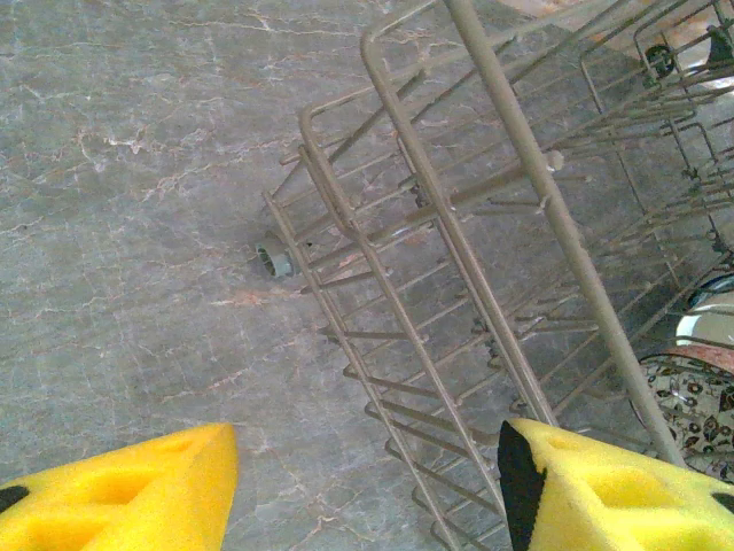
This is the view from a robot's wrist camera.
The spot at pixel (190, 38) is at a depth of 31.6 cm.
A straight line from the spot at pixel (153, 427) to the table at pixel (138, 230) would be 12.5 cm long.
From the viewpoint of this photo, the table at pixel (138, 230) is 29.0 cm away.
